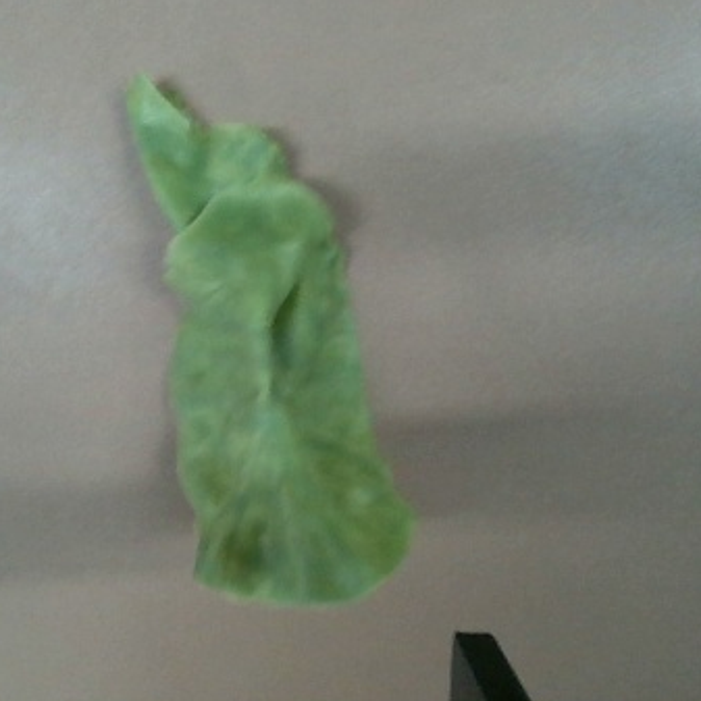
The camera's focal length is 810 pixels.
> How long is the lettuce at (273,400), measured along its longest visible side, in cm?
close to 13.8 centimeters
> What does the lettuce at (273,400) measure across, in cm?
My estimate is 5.6 centimeters.
> The lettuce at (273,400) — depth, in cm?
23.0 centimeters.
